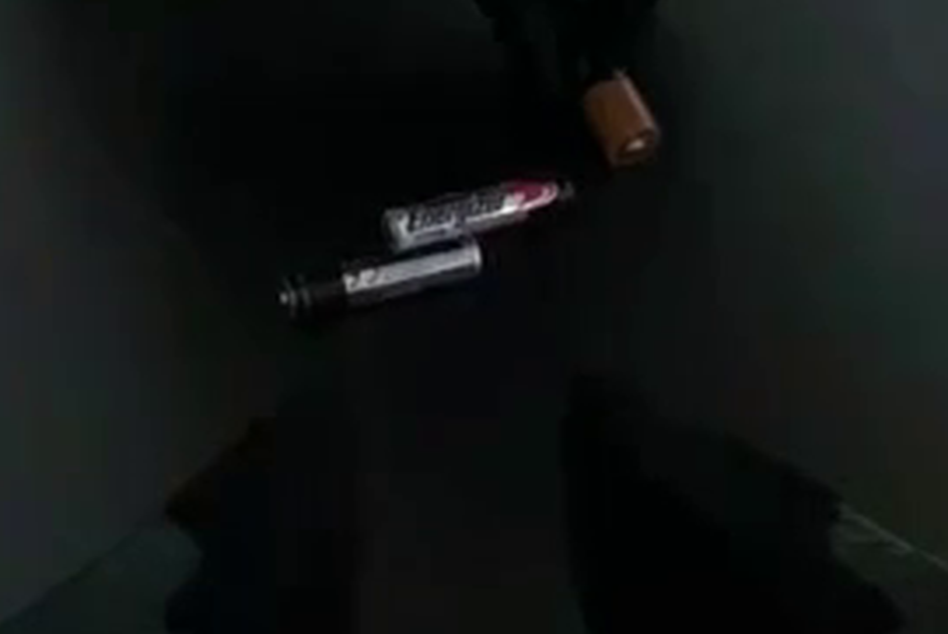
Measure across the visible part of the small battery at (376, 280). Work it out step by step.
Actual span ≈ 4.5 cm
Edges: (281, 303), (482, 256)
Apparent span = √((482 − 281)² + (303 − 256)²) = 206 px
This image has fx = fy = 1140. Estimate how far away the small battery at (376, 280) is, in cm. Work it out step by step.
Depth = focal length × actual span ÷ apparent span = 1140 × 4.5 ÷ 206 = 24.9 cm
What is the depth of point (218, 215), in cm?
25.4
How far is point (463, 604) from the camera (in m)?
0.21
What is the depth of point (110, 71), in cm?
27.5
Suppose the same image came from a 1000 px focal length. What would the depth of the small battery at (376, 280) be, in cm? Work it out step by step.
Depth = focal length × actual span ÷ apparent span = 1000 × 4.5 ÷ 206 = 21.8 cm
